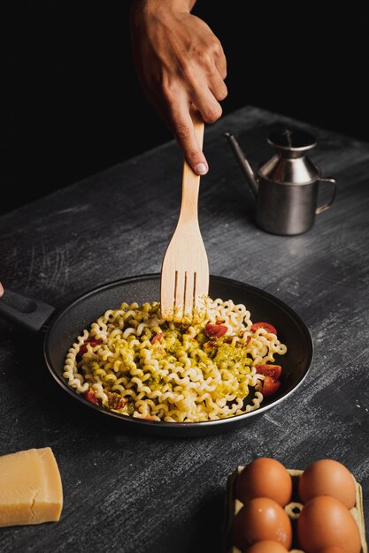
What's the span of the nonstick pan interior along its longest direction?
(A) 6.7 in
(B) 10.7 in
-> (B)
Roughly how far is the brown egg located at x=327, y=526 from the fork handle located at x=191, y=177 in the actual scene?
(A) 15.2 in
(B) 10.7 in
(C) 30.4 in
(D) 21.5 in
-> (A)
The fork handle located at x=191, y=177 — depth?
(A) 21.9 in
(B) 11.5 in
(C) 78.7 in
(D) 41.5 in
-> (D)
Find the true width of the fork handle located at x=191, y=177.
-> 0.7 in
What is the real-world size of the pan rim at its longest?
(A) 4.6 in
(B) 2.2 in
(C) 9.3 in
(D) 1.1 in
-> (C)
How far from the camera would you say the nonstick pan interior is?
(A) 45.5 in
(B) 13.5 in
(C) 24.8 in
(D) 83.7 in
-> (A)
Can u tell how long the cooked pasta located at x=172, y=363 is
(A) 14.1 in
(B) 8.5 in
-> (B)
